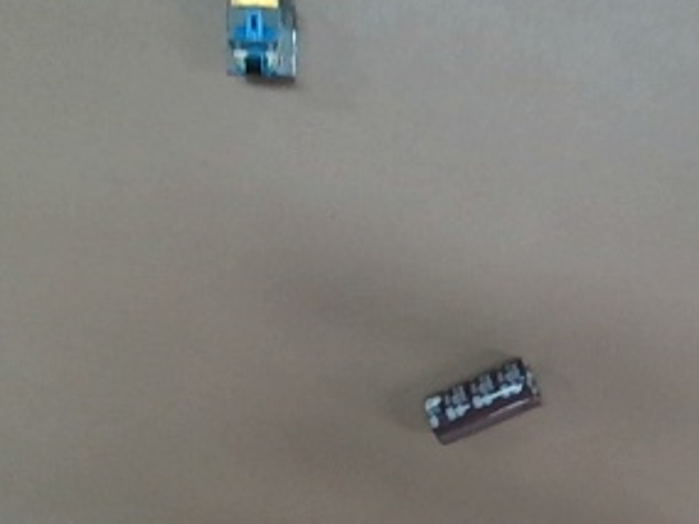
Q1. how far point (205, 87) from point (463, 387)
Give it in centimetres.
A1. 21.9 centimetres

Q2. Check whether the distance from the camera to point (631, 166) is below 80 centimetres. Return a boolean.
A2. True

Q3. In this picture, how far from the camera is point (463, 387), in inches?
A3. 20.9 inches

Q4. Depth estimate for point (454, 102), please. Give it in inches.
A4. 20.6 inches

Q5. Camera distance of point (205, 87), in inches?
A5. 21.4 inches

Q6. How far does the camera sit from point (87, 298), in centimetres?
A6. 57.4 centimetres

